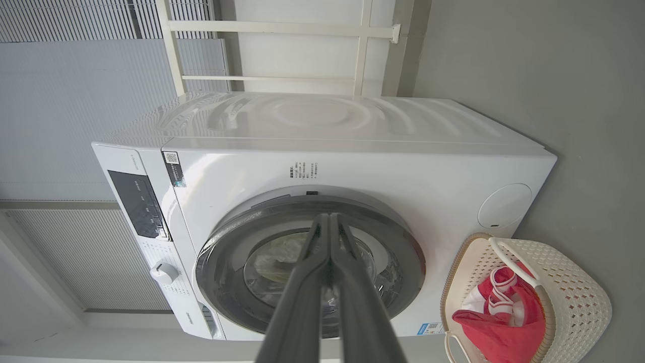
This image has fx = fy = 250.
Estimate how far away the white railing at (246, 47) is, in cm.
94.4
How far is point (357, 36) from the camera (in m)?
0.95
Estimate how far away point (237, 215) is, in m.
0.41
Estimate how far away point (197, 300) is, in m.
0.59
